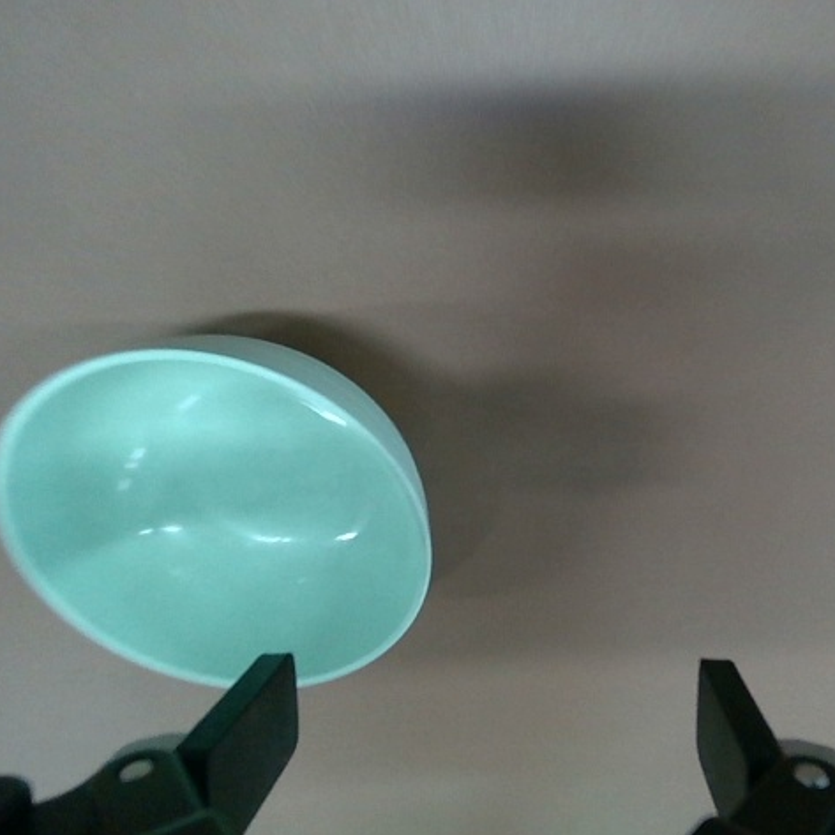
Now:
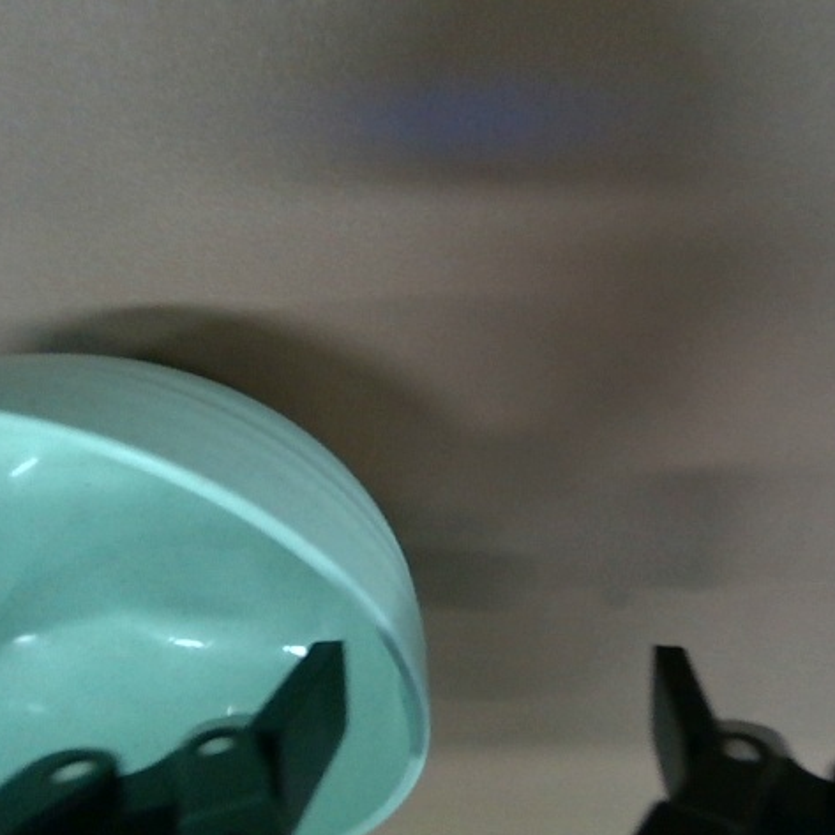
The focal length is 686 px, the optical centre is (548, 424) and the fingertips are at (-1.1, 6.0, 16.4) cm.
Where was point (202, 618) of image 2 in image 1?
[280, 522]
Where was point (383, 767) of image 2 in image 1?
[396, 603]
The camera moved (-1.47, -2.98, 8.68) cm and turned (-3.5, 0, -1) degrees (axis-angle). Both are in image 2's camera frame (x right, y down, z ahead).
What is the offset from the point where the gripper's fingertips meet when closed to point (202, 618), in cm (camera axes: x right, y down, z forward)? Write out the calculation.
Match in image 1: (280, 522)
Lens distortion: small
Without the rotation = (280, 522) rotated by (3.5, 0, 1) degrees = (280, 475)
Shift in y = 475 - 618 = -143 px
Pixels from centre = 475 - 424 = 51 px
Depth = (focal length * move down - pixels from centre * move ahead) / shift = (686 * (-2.98) - 51 * 8.68) / (-143) = (-2044.28 - 442.68) / (-143) = -2486.96 / (-143) = 17.4 cm
Right of the camera = (x - centre x) * depth / focal length = (202 - 548) * 17.4 / 686 = -8.8 cm
Down from the camera = (y - centre y) * depth / focal length = (618 - 424) * 17.4 / 686 = 4.9 cm
From the fingertips = (right, down, depth) - fingertips = (-8.8, 4.9, 17.4) - (-1.1, 6.0, 16.4) = (-7.7, -1.1, 1.0) cm
Between the fingers? no
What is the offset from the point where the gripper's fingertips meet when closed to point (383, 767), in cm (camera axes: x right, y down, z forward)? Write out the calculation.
Match in image 1: (396, 603)
Lens distortion: small
Without the rotation = (396, 603) rotated by (3.5, 0, 1) degrees = (395, 556)
Shift in y = 556 - 767 = -211 px
Pixels from centre = 556 - 424 = 132 px
Depth = (focal length * move down - pixels from centre * move ahead) / shift = (686 * (-2.98) - 132 * 8.68) / (-211) = (-2044.28 - 1145.76) / (-211) = -3190.04 / (-211) = 15.1 cm
Right of the camera = (x - centre x) * depth / focal length = (383 - 548) * 15.1 / 686 = -3.6 cm
Down from the camera = (y - centre y) * depth / focal length = (767 - 424) * 15.1 / 686 = 7.5 cm
From the fingertips = (right, down, depth) - fingertips = (-3.6, 7.5, 15.1) - (-1.1, 6.0, 16.4) = (-2.5, 1.5, -1.3) cm
Between the fingers? maybe
